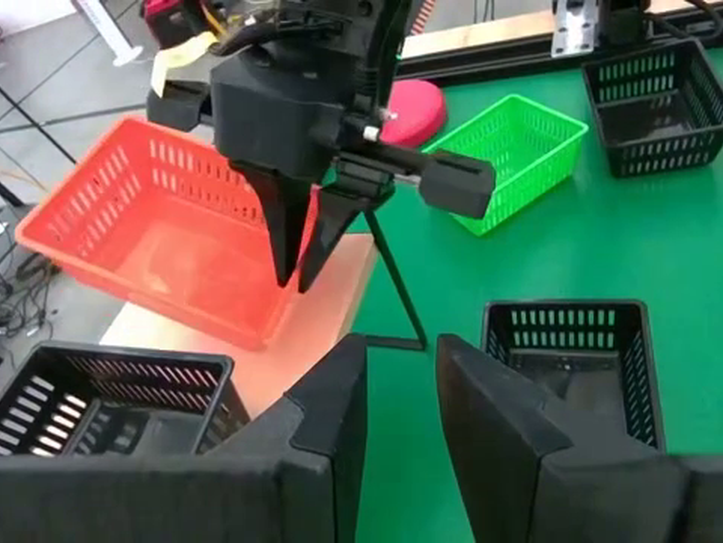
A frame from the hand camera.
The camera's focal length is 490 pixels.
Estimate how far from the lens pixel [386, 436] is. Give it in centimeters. Approx. 41.2 centimeters
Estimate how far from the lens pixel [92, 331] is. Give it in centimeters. Approx. 204.1 centimeters
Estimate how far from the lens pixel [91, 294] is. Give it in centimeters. Approx. 221.9 centimeters
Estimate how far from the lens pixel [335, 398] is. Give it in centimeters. Approx. 7.4 centimeters
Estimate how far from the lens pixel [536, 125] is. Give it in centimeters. Approx. 55.0 centimeters
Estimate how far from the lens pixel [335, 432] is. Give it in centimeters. Approx. 6.4 centimeters
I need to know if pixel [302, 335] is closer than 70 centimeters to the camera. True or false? True
